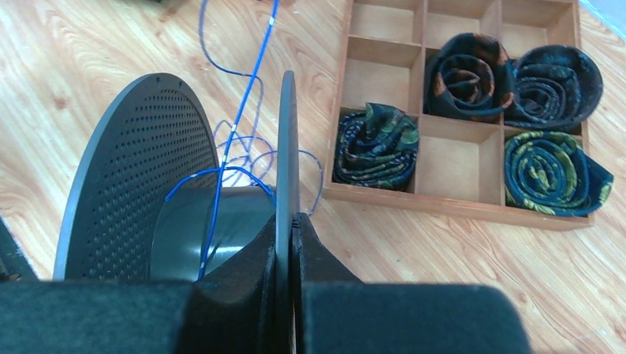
Tell me the distance between the camera and point (421, 65).
A: 0.65 m
B: 0.38 m
C: 1.10 m
D: 1.87 m
Answer: B
Find the depth of point (179, 217).
A: 0.71 m
B: 0.34 m
C: 0.16 m
D: 1.50 m
Answer: C
Point (445, 118) is how far from the camera?
A: 0.17 m
B: 0.37 m
Answer: B
Estimate the camera's range to point (436, 123).
A: 0.38 m
B: 0.79 m
Answer: A
Which is closer to where the photo was taken from, point (305, 12) or point (503, 248)?
A: point (305, 12)
B: point (503, 248)
Answer: B
